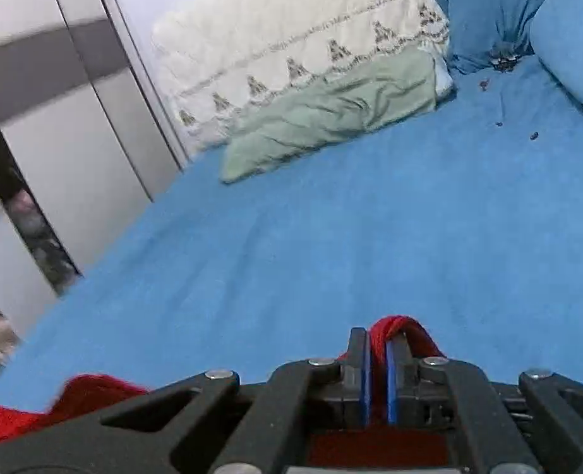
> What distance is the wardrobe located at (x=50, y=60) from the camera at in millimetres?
1433mm
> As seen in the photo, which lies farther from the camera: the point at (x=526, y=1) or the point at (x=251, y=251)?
The point at (x=526, y=1)
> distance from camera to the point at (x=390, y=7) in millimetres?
1336mm
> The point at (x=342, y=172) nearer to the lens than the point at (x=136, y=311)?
No
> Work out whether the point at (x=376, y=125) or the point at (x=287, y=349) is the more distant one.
The point at (x=376, y=125)
